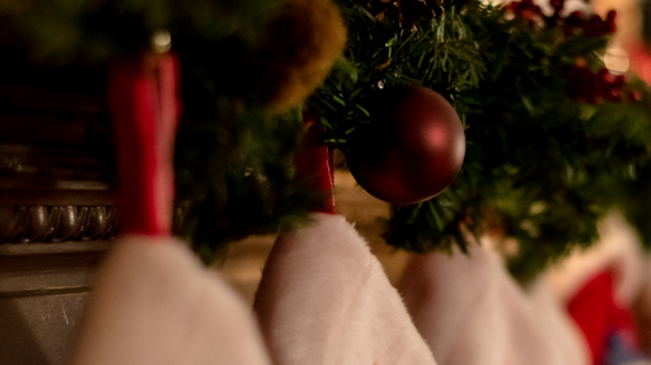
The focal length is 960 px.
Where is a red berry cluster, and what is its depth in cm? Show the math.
Location: (560, 3)
Edge pixels: (507, 4), (616, 13)
Apparent span = √((616 − 507)² + (13 − 4)²) = 109 px
Real span ≈ 7.7 cm
Distance from the camera = focal length × real span ÷ apparent span = 960 × 7.7 ÷ 109 = 67.8 cm
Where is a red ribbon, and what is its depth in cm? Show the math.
Location: (144, 141)
Edge pixels: (144, 56), (145, 234)
Apparent span = √((145 − 144)² + (234 − 56)²) = 178 px
Real span ≈ 8.1 cm
Distance from the camera = focal length × real span ÷ apparent span = 960 × 8.1 ÷ 178 = 43.7 cm
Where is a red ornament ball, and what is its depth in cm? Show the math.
Location: (409, 146)
Edge pixels: (371, 193), (446, 100)
Apparent span = √((446 − 371)² + (193 − 100)²) = 119 px
Real span ≈ 6.9 cm
Distance from the camera = focal length × real span ÷ apparent span = 960 × 6.9 ÷ 119 = 55.7 cm
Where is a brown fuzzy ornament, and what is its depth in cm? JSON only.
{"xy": [302, 48], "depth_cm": 46.4}
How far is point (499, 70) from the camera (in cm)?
64.0
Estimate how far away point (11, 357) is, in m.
0.547
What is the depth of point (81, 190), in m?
0.535
